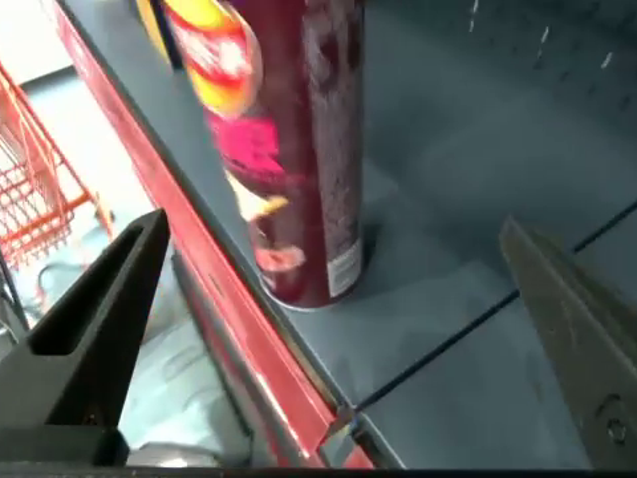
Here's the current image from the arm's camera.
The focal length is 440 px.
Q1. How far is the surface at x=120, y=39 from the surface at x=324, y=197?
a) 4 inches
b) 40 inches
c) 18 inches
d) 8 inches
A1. c

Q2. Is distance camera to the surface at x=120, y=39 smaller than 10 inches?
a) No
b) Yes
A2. a

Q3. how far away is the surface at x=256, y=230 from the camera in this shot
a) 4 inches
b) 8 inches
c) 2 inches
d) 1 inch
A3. b

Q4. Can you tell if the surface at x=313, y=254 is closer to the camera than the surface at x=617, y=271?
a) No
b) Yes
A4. b

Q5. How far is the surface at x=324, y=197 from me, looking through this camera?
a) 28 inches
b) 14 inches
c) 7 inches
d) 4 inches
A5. c

